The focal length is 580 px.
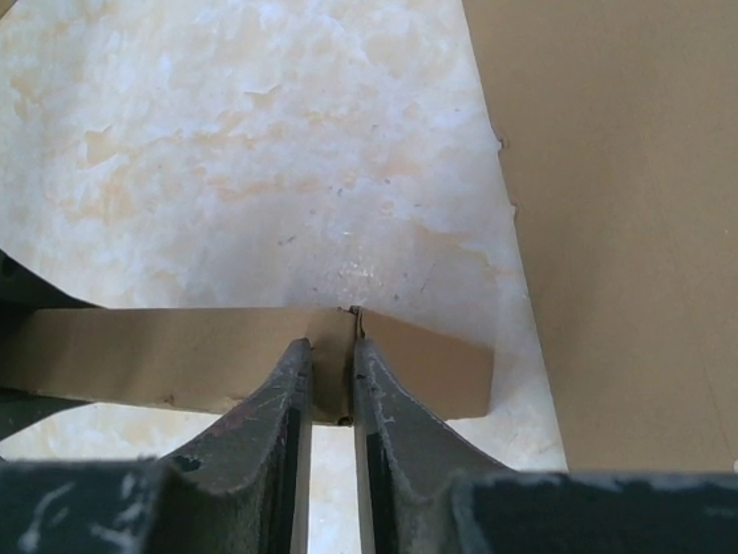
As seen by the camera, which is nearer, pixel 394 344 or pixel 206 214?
pixel 394 344

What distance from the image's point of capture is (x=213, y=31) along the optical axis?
37.1 centimetres

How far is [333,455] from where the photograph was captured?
29.4cm

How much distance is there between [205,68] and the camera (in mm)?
371

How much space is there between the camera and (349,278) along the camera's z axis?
303 mm

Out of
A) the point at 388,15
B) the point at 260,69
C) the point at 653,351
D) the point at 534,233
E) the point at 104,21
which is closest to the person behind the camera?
the point at 653,351

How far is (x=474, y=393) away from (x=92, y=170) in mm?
323

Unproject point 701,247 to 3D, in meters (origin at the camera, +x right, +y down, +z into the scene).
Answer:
(0.132, -0.012, 0.230)

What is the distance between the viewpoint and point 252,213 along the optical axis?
33.7cm

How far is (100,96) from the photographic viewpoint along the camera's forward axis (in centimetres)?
41.7

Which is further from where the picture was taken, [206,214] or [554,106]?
[206,214]

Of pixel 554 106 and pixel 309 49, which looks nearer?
pixel 554 106

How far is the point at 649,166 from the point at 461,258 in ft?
0.293

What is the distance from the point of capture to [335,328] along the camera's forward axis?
150 mm

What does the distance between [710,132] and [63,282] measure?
0.406 metres

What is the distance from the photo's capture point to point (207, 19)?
0.375m

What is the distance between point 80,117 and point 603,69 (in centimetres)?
36.5

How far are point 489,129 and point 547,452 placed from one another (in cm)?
15.0

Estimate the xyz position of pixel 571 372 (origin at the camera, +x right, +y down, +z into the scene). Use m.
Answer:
(0.086, 0.041, 0.247)

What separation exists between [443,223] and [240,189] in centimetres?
13.2

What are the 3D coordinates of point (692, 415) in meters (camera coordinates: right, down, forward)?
(0.125, 0.054, 0.225)

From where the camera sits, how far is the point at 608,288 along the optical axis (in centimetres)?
24.4

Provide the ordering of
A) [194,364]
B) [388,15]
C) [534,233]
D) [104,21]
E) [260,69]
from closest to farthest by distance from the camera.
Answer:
[194,364], [534,233], [388,15], [260,69], [104,21]
